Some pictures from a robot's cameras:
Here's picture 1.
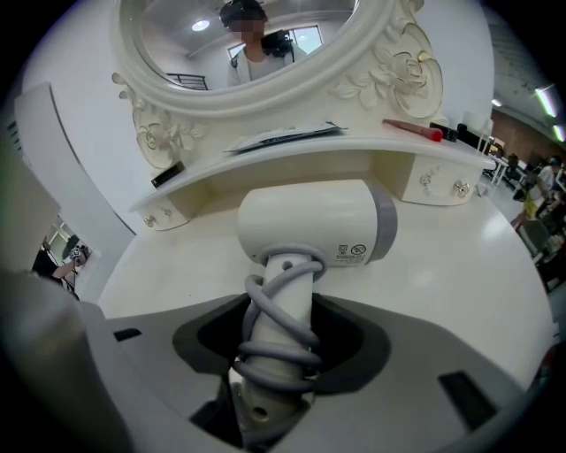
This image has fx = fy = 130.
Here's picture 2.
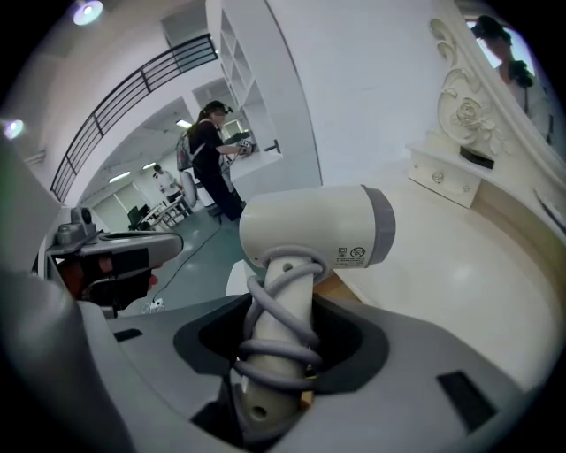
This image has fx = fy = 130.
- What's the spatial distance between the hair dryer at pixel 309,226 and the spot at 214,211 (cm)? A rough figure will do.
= 233
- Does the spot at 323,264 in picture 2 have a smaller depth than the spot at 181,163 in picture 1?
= yes
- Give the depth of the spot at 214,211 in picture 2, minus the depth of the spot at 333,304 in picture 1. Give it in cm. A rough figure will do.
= 203
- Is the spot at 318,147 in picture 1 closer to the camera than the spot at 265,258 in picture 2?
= no
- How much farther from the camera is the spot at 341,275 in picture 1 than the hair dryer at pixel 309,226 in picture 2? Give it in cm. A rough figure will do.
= 2
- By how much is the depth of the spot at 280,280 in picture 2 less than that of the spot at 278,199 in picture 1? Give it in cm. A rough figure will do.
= 2
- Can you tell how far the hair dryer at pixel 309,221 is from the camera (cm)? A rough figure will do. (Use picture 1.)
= 9
